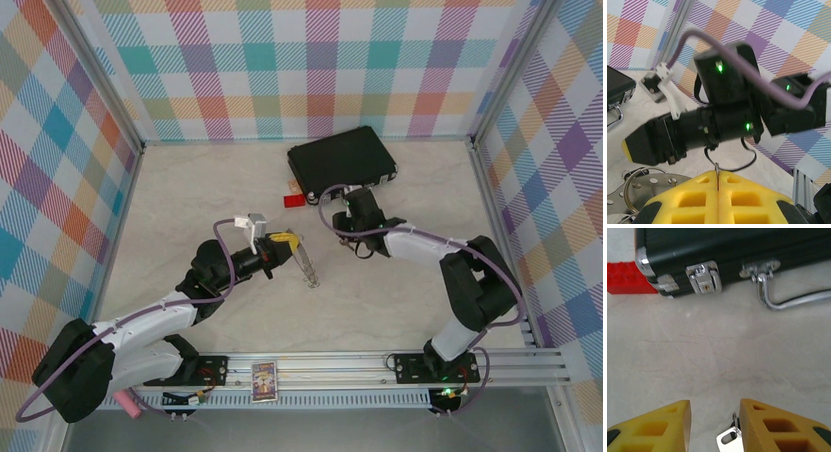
the small silver key at <727, 438> relative to the jaws, all three axes please
11 millimeters right, 70 millimeters down and 34 millimeters forward to get there.
